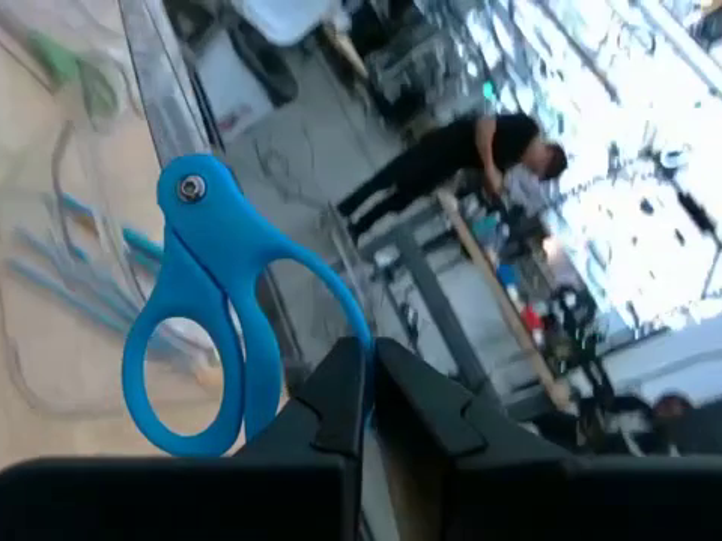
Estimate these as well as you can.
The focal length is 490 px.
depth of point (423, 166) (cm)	295.7
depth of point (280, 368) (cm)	10.6
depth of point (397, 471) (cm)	8.2
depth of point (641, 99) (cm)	338.8
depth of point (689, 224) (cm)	302.5
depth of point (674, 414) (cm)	235.6
